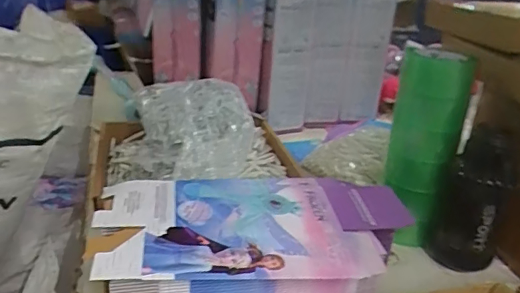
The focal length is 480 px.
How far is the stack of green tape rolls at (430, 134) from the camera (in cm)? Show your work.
Edge pixels: (442, 49), (400, 244)
Real size ≈ 32.7 cm
Size in pixels = √((442 − 400)² + (244 − 49)²) = 199 px
Distance from the camera = focal length × real size / size in pixels = 480 × 32.7 / 199 = 78.9 cm
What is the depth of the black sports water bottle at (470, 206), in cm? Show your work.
Edge pixels: (496, 128), (450, 269)
Real size ≈ 22.9 cm
Size in pixels = √((496 − 450)² + (269 − 128)²) = 148 px
Distance from the camera = focal length × real size / size in pixels = 480 × 22.9 / 148 = 74.3 cm
